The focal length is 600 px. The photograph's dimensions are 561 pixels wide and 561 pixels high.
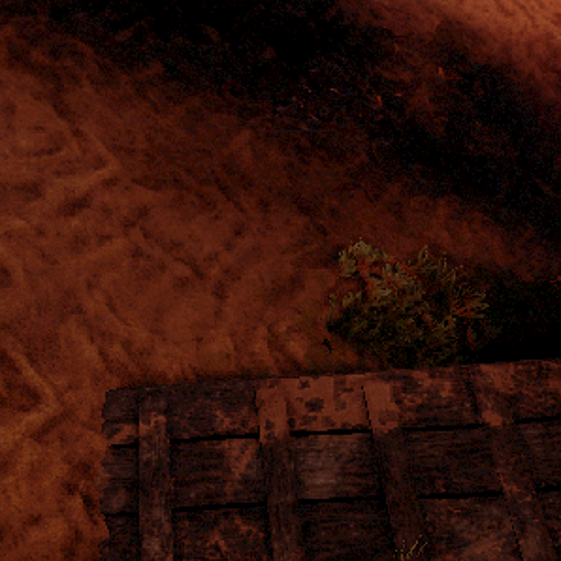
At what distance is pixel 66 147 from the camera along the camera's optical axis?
3.10 metres

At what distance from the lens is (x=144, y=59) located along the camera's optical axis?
3838 mm

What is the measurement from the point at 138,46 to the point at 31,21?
622 millimetres

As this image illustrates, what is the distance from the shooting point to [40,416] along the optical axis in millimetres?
2154

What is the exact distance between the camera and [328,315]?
3225mm

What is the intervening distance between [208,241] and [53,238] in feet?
2.55

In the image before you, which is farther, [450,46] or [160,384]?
[450,46]

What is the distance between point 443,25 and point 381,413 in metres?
4.71

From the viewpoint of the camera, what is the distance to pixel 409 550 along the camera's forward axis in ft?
6.73

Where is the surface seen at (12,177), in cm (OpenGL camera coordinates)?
(-126, 46, -283)

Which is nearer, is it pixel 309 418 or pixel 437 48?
pixel 309 418

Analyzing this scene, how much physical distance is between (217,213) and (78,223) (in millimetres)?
791

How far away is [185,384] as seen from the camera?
2412 millimetres

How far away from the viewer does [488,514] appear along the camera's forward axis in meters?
2.17

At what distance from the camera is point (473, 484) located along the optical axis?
2234 mm

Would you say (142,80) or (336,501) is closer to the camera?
(336,501)

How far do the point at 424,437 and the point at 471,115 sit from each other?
364 cm

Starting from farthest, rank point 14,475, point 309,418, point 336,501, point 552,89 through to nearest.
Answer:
point 552,89 → point 309,418 → point 336,501 → point 14,475

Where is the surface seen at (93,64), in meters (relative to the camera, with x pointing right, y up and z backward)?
(-1.07, 1.16, -3.58)

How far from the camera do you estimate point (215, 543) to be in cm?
202

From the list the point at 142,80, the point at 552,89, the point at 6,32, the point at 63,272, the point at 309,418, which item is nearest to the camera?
the point at 309,418

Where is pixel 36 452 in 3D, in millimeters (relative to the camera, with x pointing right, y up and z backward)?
(-908, -637, -2075)

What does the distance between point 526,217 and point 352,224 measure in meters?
1.66
